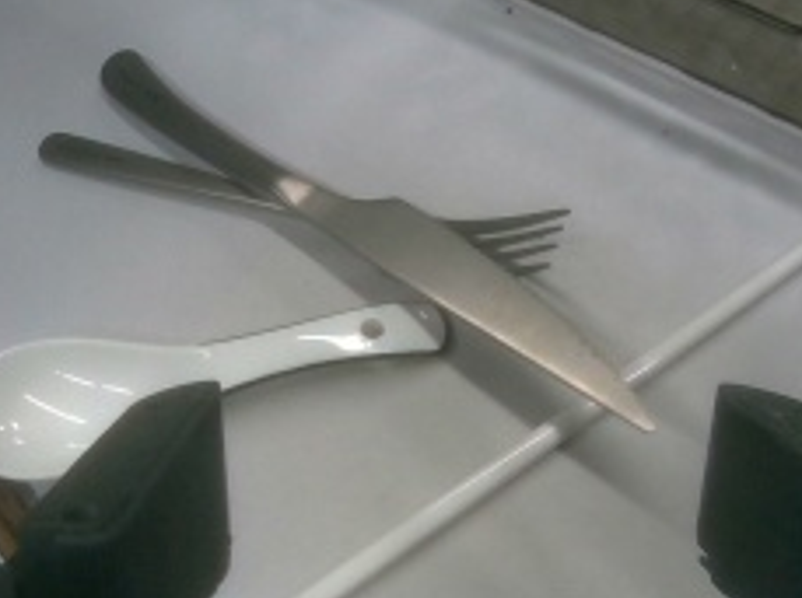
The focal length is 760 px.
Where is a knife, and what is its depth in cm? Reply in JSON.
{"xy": [386, 229], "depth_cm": 21.0}
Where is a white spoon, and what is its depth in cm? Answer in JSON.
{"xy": [47, 393], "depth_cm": 21.0}
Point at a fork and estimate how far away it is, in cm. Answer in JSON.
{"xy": [513, 236], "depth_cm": 21.9}
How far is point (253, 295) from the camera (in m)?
0.228
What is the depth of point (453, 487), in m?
0.194
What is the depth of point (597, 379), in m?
0.172
